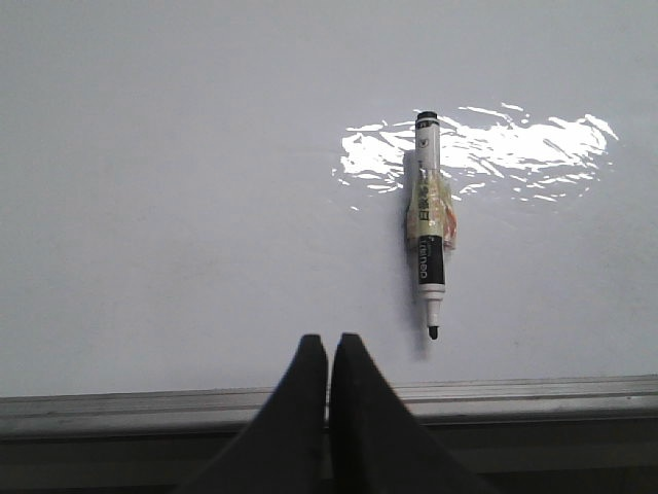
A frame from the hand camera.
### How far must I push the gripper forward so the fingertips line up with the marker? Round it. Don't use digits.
nineteen centimetres

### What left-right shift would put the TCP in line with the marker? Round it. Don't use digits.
six centimetres to the right

